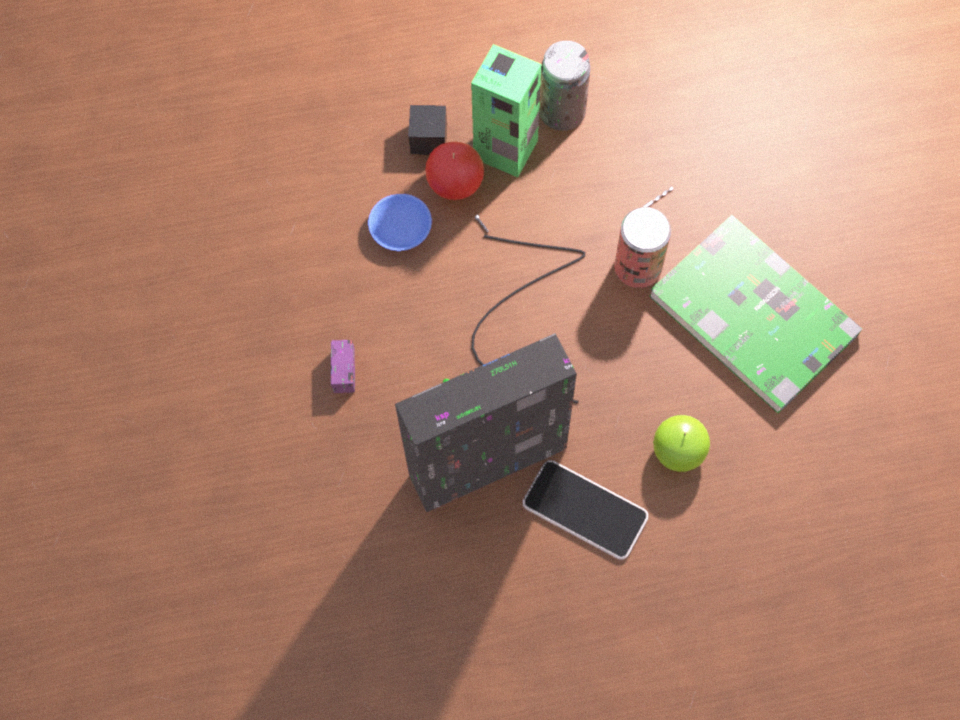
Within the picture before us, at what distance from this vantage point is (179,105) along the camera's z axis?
6.990 ft

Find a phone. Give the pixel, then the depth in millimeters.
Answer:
[585, 509], 1895 millimeters

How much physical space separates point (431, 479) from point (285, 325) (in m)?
0.36

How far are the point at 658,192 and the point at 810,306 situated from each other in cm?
27.0

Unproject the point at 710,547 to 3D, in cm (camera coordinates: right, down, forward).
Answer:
(29.6, 24.1, 188.3)

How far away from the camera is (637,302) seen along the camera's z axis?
2.01m

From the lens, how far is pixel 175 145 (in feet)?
6.91

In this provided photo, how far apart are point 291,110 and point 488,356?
0.48m

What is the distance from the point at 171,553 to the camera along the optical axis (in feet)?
6.20

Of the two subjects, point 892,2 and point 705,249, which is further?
point 892,2

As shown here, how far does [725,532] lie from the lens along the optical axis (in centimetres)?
189.0

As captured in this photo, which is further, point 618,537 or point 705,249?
point 705,249

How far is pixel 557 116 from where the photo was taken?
2.07 meters

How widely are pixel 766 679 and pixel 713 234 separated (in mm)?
603

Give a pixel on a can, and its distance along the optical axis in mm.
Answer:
[642,247], 1904 mm

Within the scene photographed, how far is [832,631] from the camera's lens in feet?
6.04

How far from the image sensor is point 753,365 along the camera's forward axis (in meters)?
1.95

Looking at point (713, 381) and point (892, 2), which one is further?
point (892, 2)

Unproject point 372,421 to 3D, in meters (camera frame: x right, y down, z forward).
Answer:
(-0.143, 0.082, 1.951)
